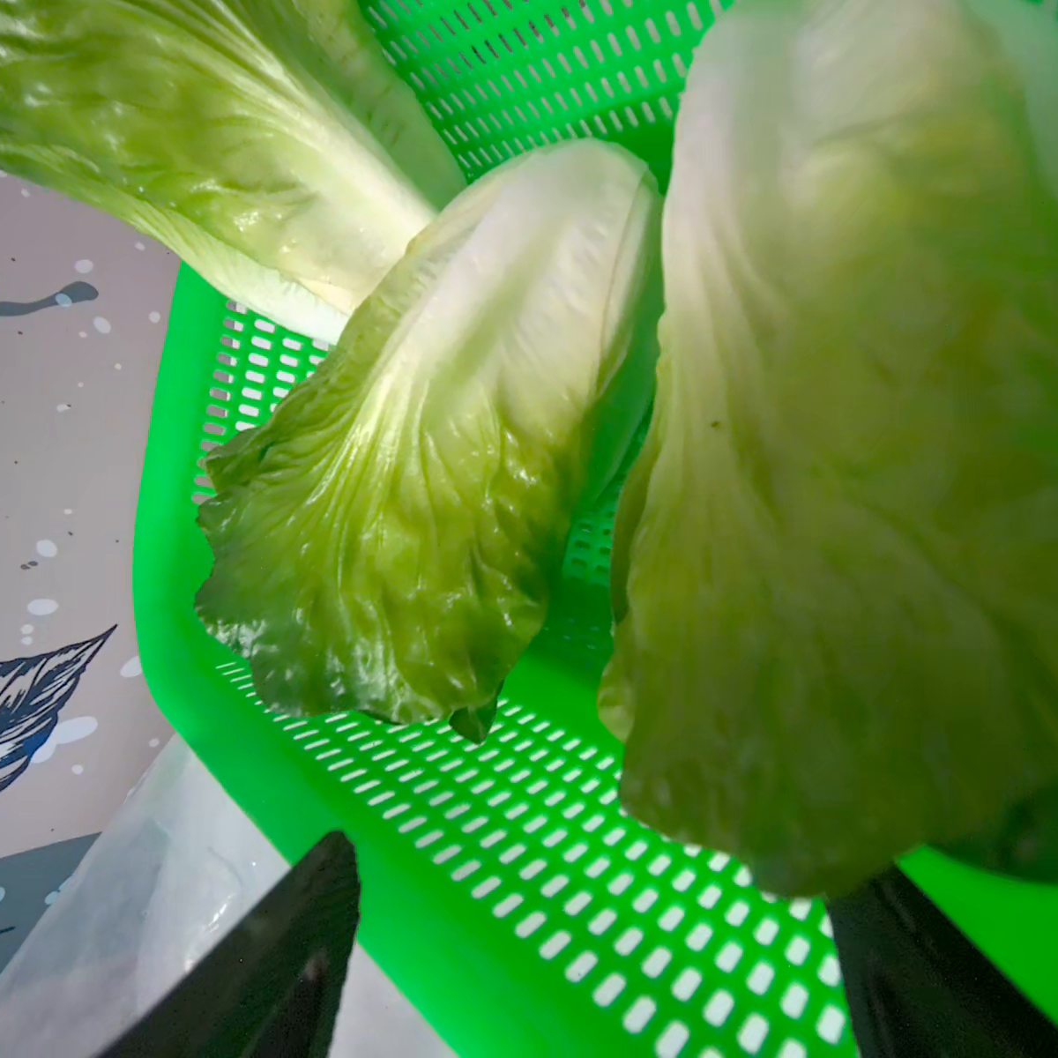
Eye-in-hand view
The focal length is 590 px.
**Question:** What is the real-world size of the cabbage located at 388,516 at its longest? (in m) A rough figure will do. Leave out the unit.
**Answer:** 0.17

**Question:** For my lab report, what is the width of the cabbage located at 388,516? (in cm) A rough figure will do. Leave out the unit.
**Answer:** 9

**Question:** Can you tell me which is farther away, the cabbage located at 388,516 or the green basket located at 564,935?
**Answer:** cabbage

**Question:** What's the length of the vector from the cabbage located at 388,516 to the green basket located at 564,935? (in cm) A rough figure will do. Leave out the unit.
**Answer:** 11

